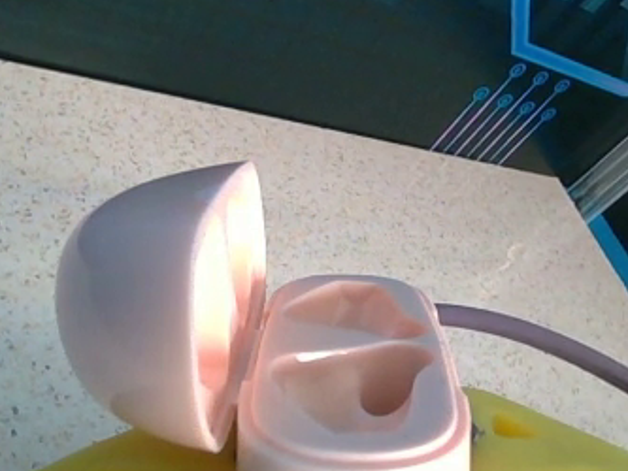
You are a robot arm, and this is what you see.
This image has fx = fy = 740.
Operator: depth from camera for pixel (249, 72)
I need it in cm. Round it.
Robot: Roughly 61 centimetres.
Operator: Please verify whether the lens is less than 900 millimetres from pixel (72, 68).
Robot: Yes.
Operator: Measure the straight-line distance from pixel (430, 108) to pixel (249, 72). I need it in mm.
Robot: Roughly 206 millimetres.
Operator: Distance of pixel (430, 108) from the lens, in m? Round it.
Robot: Roughly 0.73 metres.
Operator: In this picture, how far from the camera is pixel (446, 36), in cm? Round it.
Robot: Roughly 65 centimetres.
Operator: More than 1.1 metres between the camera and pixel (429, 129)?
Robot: No.
